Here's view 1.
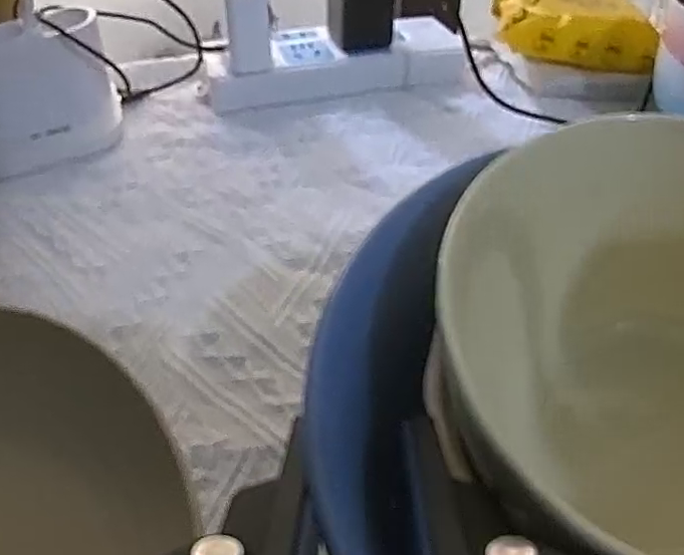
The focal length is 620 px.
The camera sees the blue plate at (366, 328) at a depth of 117 mm.
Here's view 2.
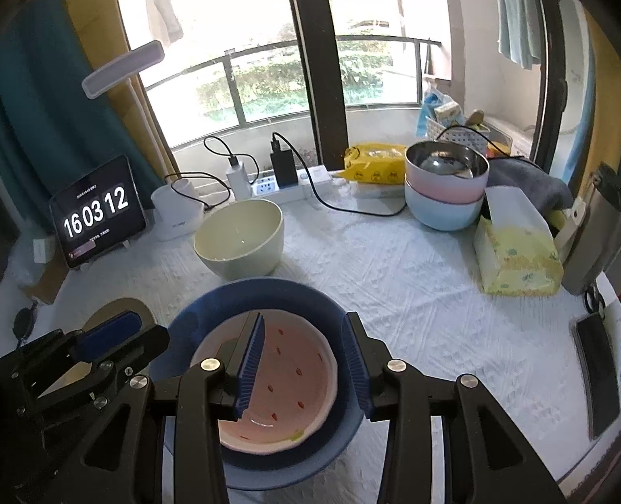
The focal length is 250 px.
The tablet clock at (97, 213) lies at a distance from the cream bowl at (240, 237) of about 351 mm.
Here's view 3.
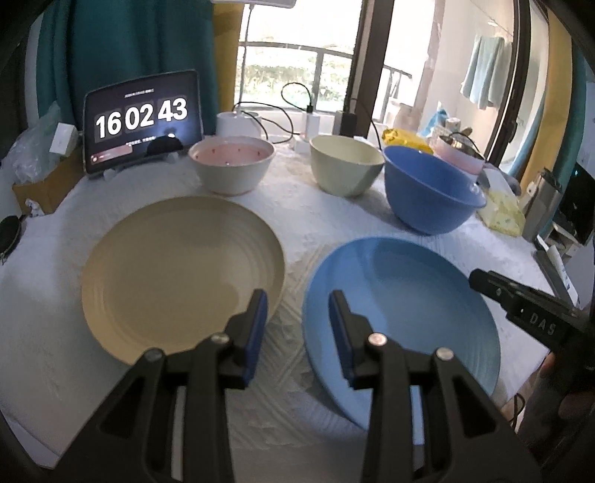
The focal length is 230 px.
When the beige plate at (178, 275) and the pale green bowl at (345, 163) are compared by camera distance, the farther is the pale green bowl.
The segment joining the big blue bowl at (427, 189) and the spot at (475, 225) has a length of 224 mm.
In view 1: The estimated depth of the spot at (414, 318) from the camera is 126 mm.
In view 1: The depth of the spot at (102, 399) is 186 mm.
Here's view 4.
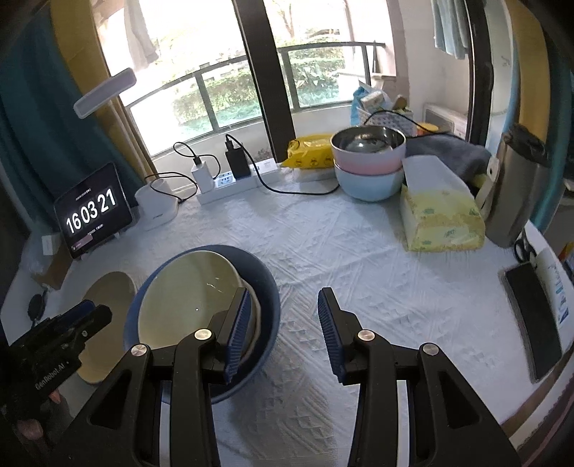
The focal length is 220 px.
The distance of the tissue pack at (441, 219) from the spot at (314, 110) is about 1837 mm.
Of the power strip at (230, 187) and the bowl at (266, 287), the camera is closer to the bowl.
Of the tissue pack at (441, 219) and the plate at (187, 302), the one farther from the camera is the tissue pack.
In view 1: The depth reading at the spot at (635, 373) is 155 mm.
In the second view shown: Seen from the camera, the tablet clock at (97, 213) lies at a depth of 373 mm.
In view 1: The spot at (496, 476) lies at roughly 93 mm from the camera.
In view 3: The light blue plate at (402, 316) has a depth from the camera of 185 mm.
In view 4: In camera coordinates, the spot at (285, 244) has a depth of 321 mm.
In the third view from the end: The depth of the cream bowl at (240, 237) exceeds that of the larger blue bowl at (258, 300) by 138 mm.
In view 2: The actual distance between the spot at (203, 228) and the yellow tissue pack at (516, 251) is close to 386 mm.
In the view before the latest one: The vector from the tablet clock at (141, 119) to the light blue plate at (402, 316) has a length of 495 mm.
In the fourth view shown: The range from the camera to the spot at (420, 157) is 245 mm.
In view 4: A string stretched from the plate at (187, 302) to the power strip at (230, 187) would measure 313 mm.
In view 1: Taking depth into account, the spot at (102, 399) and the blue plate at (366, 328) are 111 mm apart.
